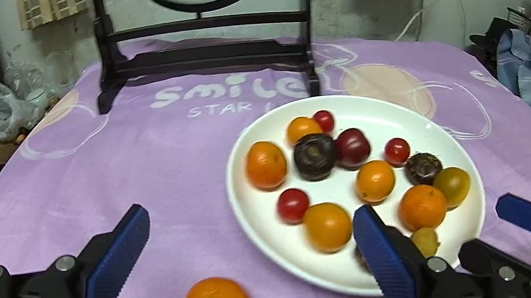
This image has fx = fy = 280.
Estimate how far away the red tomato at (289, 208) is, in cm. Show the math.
True size: about 2.9 cm
Opposite edges: (284, 221), (299, 189)
Size in pixels = sqrt((299 - 284)^2 + (221 - 189)^2) = 35 px
Depth = focal length * true size / size in pixels = 280 * 2.9 / 35 = 23.2 cm
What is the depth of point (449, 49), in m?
0.518
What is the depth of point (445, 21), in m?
0.970
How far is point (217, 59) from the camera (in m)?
0.453
